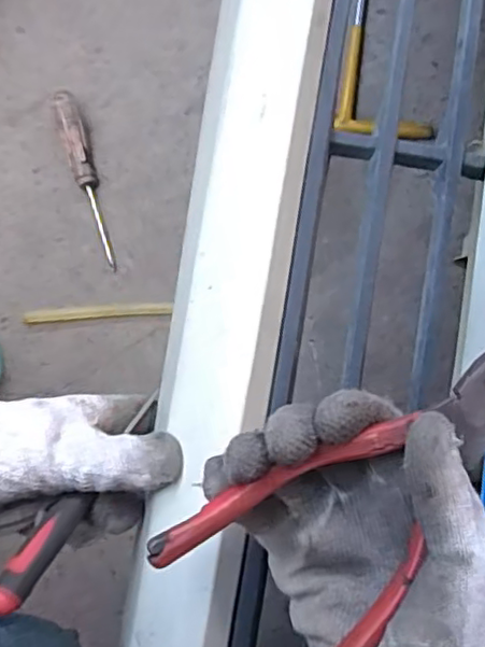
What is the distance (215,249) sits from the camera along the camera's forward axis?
13.63 inches

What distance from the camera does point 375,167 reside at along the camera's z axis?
35.4 centimetres

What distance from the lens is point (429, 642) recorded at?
0.248 metres

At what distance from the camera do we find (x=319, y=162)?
1.164ft

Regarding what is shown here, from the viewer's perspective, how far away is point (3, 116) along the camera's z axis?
2.637 ft

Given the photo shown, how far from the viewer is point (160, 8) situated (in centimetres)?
82.8

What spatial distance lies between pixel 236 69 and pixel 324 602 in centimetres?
27.2

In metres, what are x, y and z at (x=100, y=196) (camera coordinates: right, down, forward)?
(-0.151, -0.138, 0.755)

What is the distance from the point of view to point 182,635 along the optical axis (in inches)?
12.52

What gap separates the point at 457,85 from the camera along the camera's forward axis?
1.166 feet

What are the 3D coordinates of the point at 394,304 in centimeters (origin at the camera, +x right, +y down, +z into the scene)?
(15.6, -1.9, 66.2)

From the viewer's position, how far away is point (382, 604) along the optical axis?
0.268 m

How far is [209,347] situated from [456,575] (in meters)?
0.158

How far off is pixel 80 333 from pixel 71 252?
9.3 cm

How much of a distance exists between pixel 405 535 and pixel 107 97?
65.7cm

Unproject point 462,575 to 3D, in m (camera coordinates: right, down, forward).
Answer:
(0.086, 0.098, 0.247)

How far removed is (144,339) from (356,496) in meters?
0.438
